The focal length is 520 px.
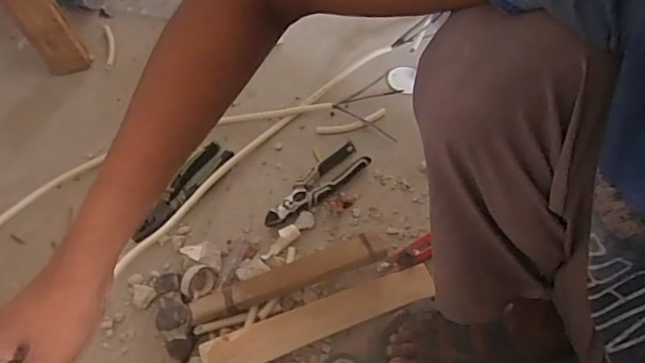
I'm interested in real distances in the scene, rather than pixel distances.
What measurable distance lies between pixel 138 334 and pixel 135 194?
1.153ft

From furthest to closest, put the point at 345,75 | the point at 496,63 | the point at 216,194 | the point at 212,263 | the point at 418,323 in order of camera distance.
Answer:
the point at 345,75 > the point at 216,194 > the point at 212,263 > the point at 418,323 > the point at 496,63

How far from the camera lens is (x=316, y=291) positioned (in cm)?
68.4

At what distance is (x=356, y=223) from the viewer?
0.748m

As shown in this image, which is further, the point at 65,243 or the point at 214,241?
the point at 214,241

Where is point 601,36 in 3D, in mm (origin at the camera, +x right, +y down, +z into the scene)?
(132, -68, 246)

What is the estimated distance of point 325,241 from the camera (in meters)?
0.731

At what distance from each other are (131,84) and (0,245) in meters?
0.328

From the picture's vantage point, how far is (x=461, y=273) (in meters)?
0.454

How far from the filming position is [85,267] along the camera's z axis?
360 mm

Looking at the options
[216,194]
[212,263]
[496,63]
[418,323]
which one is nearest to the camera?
[496,63]

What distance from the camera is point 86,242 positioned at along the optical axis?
36.0 centimetres

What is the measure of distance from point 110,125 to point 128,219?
519mm

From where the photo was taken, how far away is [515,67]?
0.266m

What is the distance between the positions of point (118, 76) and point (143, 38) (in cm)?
9.6

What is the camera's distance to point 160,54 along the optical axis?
35.8 centimetres

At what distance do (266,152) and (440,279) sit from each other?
0.421 metres

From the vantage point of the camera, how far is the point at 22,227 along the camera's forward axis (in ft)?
2.402

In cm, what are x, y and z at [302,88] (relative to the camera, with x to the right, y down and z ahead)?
(-3.4, -16.1, 90.4)

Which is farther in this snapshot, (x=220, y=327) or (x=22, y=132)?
(x=22, y=132)

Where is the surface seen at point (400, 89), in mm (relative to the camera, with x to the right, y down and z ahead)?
(135, -158, 899)

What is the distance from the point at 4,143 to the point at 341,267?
1.885 feet
